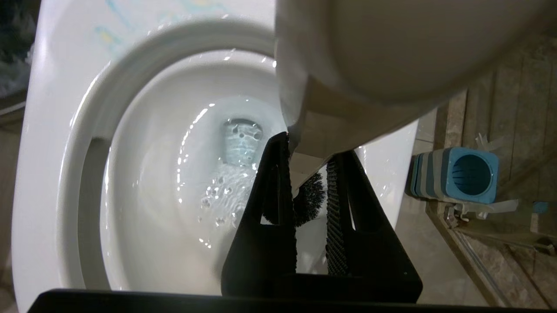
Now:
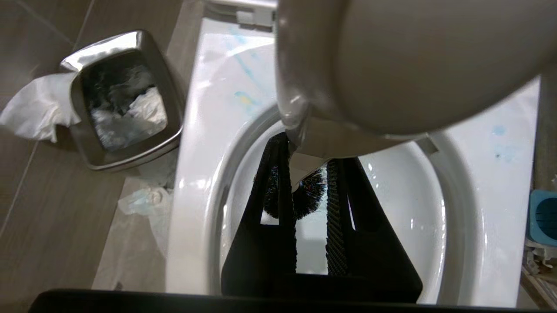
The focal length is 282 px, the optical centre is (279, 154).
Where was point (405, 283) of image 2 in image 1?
on the gripper
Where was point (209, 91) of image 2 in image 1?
[62, 23]
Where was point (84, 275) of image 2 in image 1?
out of view
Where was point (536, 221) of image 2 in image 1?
[453, 178]
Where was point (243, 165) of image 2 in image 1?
[128, 117]
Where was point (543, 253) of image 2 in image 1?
[461, 208]
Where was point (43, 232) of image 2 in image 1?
out of view
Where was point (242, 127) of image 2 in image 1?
[103, 68]
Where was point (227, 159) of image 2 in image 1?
[86, 106]
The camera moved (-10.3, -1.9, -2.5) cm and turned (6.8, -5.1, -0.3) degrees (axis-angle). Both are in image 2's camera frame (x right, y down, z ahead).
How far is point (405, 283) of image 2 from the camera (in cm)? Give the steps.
In image 1: it moves with the camera, so can't triangulate
Estimated depth ≈ 7.0 cm
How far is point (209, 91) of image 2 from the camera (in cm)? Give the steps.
In image 1: (62, 23)
Lens distortion: small
Without the rotation = (62, 23) rotated by (-6.8, 5.1, 0.3) degrees = (108, 67)
Shift in x = 108 - 209 = -101 px
Pixels from centre = 108 - 279 = -171 px
Depth = (focal length × move right - pixels from centre × move ahead) / shift = (282 × (-10.3) - (-171) × (-2.5)) / (-101) = (-2904.6 - 427.5) / (-101) = -3332.1 / (-101) = 33.0 cm
